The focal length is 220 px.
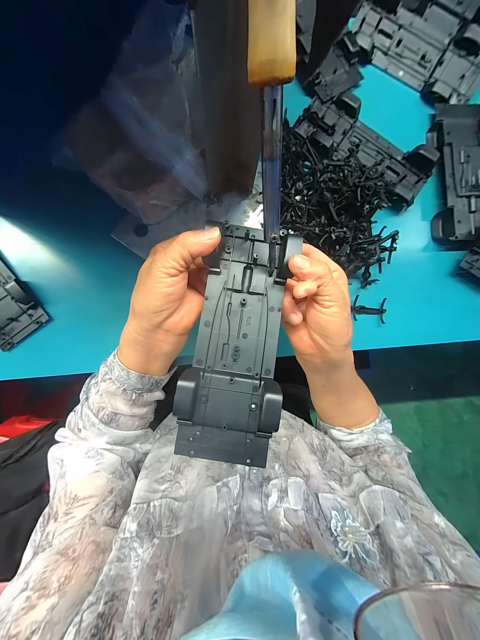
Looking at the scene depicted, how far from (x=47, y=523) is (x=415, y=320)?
52.3cm

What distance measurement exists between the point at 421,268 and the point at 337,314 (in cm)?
25.6

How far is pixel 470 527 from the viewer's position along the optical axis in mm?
1069

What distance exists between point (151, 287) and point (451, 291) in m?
0.413

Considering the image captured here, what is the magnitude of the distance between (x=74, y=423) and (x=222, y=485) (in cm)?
18.6

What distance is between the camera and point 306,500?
205 millimetres

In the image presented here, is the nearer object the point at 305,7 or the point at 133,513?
the point at 133,513

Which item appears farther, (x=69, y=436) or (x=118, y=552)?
(x=69, y=436)

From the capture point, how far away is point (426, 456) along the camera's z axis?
1.059 meters

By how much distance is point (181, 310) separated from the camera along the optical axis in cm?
20.1

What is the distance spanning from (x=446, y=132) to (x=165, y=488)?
57.5 centimetres

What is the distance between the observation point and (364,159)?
30.7cm

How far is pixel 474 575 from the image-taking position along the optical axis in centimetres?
16.5

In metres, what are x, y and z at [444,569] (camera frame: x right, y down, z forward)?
(0.154, 0.189, 0.166)

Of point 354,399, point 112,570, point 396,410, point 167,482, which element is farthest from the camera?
point 396,410

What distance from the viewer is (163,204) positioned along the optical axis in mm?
267

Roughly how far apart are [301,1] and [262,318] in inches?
17.15

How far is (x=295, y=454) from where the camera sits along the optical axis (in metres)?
0.261

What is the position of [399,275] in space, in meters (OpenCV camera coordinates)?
(0.257, -0.072, 0.354)

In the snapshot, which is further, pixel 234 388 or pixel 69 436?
pixel 69 436

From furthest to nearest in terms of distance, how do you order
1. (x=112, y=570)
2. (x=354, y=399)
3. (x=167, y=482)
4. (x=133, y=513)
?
(x=354, y=399)
(x=167, y=482)
(x=133, y=513)
(x=112, y=570)

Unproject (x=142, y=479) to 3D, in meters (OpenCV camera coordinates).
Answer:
(-0.104, 0.169, 0.233)

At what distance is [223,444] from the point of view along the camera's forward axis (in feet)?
0.562
